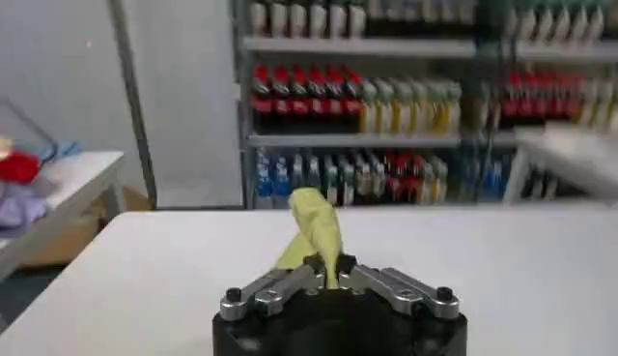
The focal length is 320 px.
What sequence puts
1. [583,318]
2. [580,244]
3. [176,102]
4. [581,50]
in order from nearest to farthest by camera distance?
[583,318] < [580,244] < [581,50] < [176,102]

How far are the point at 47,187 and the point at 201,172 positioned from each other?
1209mm

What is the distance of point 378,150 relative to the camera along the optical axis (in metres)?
1.52

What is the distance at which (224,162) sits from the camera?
1.94 m

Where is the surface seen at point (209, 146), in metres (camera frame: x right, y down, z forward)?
(-0.584, -0.192, 1.894)

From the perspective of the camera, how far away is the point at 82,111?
1755 millimetres

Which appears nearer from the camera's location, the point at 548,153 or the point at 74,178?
the point at 74,178

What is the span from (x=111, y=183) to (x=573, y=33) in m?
1.77

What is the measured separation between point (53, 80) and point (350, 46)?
5.236ft

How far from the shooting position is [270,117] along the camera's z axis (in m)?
1.27

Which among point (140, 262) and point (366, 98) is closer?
point (140, 262)

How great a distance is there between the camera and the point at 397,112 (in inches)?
51.01

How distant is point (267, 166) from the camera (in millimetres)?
1415

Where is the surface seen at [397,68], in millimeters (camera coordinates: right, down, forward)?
(440, -538, 1548)

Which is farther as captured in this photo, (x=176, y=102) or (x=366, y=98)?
(x=176, y=102)

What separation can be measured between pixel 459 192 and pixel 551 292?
3.255 feet

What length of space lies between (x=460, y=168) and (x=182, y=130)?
148.2cm

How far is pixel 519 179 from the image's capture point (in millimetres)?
1246

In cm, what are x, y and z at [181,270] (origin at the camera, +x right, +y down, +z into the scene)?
(-19.3, 14.0, 48.5)

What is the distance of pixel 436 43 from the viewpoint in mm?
1242

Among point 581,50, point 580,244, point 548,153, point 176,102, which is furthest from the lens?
point 176,102

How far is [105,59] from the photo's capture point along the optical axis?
1.67 metres

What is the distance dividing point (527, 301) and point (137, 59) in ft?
6.28
